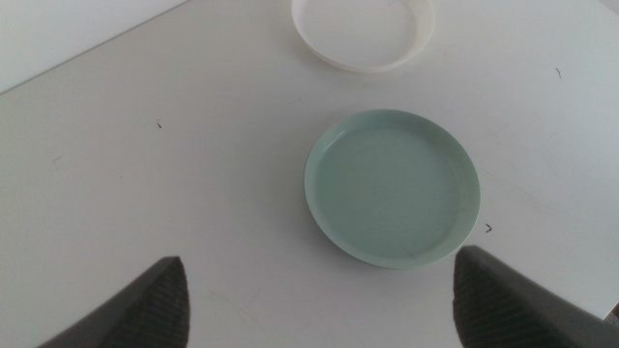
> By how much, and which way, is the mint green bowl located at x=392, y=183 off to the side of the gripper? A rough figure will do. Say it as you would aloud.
right by nine centimetres
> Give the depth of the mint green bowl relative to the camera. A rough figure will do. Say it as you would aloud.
forty-nine centimetres
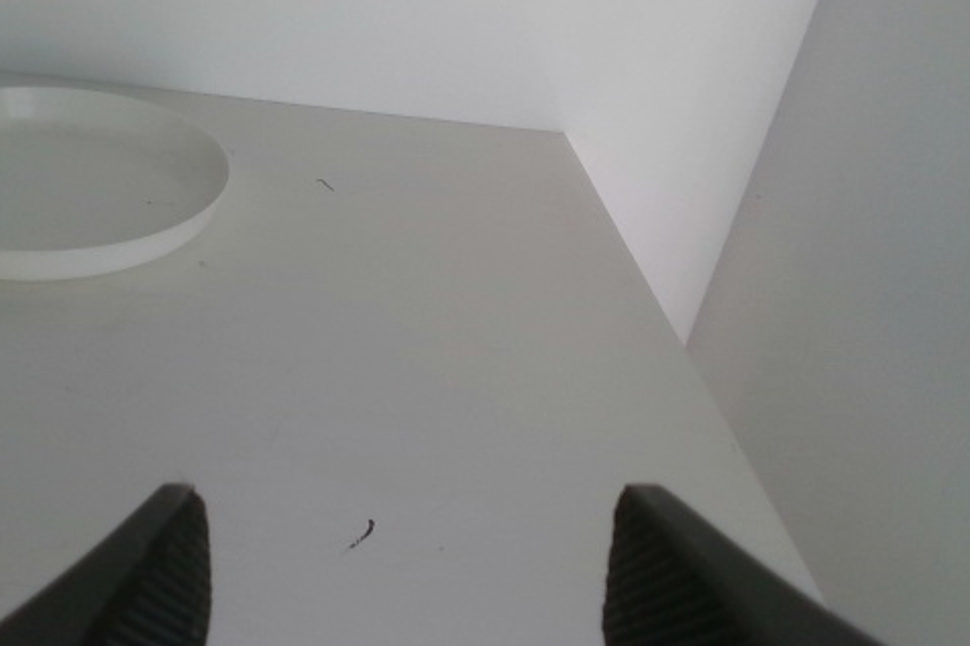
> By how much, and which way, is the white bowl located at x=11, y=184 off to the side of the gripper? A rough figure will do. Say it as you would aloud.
left by nineteen centimetres
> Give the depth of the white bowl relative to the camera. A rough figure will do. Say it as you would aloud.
forty-eight centimetres
